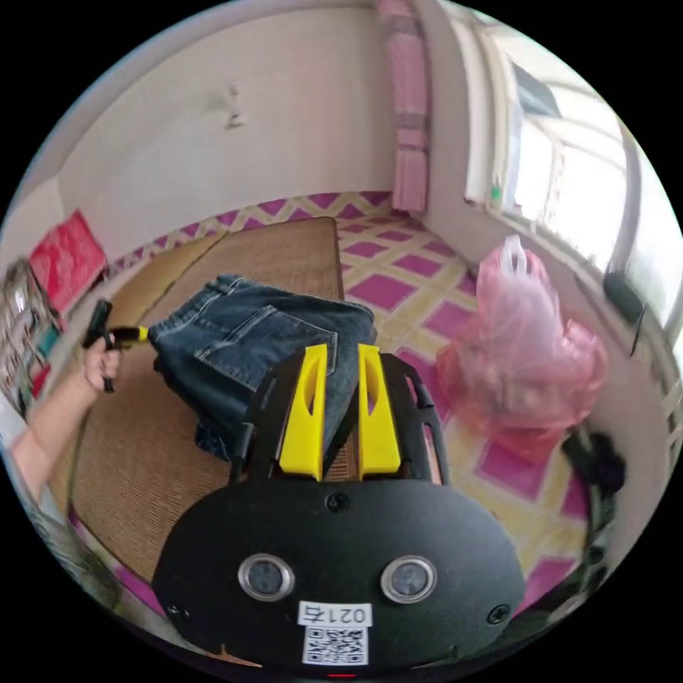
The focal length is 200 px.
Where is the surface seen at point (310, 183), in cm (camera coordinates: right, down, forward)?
(-34.7, -169.0, 164.5)

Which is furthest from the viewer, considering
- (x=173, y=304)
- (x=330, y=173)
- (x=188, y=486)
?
(x=330, y=173)

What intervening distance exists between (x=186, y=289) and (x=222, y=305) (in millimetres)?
914

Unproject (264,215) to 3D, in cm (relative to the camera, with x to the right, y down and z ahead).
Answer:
(-87.4, -145.6, 182.8)

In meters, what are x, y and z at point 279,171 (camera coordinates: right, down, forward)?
(-0.676, -1.837, 1.549)

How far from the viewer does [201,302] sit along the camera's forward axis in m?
0.421

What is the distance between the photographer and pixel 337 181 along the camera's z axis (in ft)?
5.370

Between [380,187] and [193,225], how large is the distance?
7.275 ft

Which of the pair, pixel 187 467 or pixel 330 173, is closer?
pixel 187 467

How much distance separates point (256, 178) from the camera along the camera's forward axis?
157.3 centimetres

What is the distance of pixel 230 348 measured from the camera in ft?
1.115

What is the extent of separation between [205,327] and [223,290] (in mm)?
139

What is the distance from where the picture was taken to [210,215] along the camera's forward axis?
1.764 metres

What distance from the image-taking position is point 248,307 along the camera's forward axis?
0.421 metres

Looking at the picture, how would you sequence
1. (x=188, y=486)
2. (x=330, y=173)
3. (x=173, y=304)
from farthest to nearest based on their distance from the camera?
(x=330, y=173)
(x=173, y=304)
(x=188, y=486)

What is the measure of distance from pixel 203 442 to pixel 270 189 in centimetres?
233.9

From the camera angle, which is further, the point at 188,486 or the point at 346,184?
the point at 346,184

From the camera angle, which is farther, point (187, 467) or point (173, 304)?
point (173, 304)

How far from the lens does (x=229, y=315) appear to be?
40.0 cm

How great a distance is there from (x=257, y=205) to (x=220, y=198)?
19.61 inches

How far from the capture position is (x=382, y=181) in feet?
5.341

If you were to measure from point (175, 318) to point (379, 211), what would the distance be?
7.042 feet

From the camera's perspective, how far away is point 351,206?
181.0 centimetres
